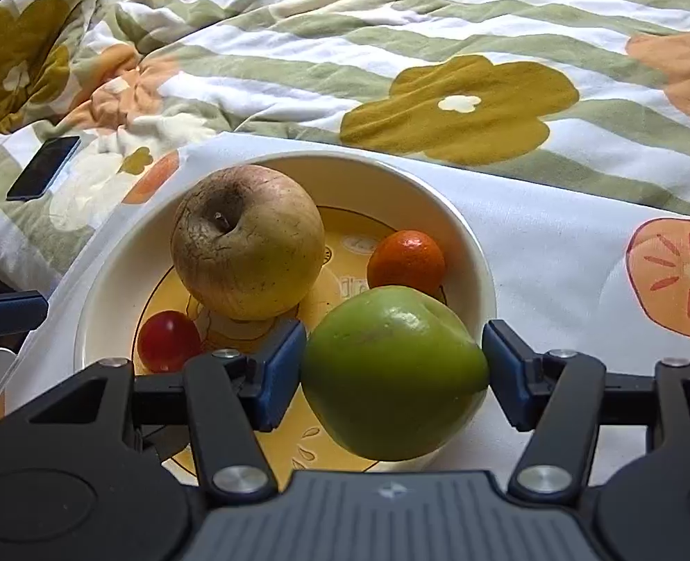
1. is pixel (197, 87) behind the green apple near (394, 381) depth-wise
yes
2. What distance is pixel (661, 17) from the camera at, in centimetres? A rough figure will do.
67 cm
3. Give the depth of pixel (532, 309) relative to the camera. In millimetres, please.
242 mm
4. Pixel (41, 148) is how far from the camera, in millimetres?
738 mm
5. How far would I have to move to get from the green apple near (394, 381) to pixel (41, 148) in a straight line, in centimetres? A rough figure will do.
84 cm
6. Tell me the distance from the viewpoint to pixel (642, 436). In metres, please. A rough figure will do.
0.19 m
